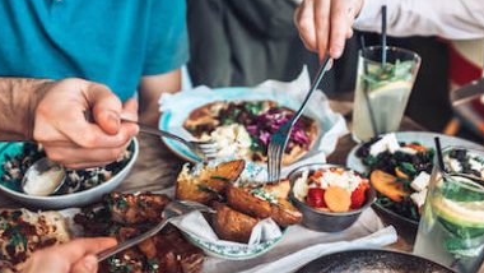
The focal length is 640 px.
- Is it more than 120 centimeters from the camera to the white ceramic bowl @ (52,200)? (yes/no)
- No.
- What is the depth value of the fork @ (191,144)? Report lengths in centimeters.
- 78.7 centimeters.
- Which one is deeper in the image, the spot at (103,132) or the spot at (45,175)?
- The spot at (45,175).
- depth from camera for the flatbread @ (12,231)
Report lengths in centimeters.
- 65.9 centimeters.
